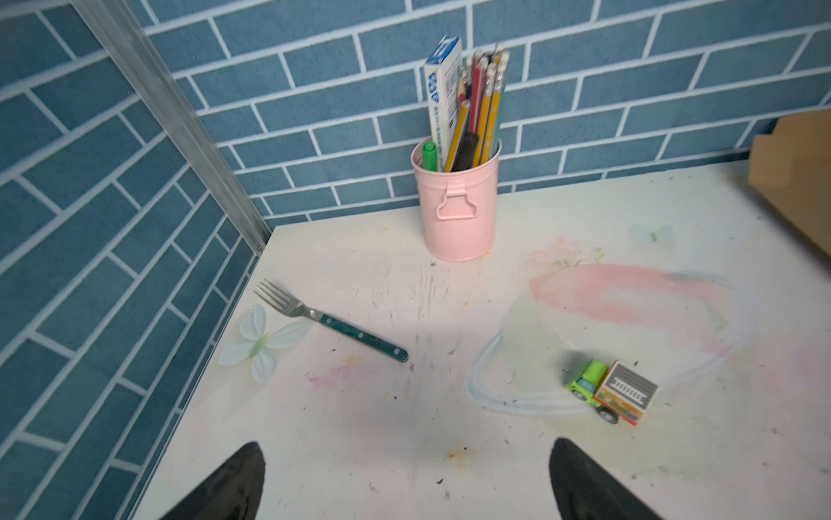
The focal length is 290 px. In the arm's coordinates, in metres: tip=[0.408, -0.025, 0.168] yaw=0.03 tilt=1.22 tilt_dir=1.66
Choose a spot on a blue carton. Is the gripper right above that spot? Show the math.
Blue carton: at (442, 86)
Spot straight below the gripper: below the picture
Offset right in the picture ≈ 0.040 m
Offset up in the picture ≈ 0.257 m
Picture right, in the arm's axes = (cos(yaw), sin(yaw)) = (cos(0.03), sin(0.03)) = (1.000, 0.030)
Picture up, in the arm's axes = (-sin(yaw), cos(yaw)) = (-0.030, 1.000)
Move = offset right × picture right + offset up × picture up = 0.040 × (1.000, 0.030) + 0.257 × (-0.030, 1.000) = (0.032, 0.258) m
Goal = tip + move = (0.408, -0.025) + (0.032, 0.258) = (0.440, 0.233) m
Length of the move = √(0.032² + 0.258²) = 0.260 m
Lined up (within 0.02 m)? 0.260 ≥ 0.02, so no
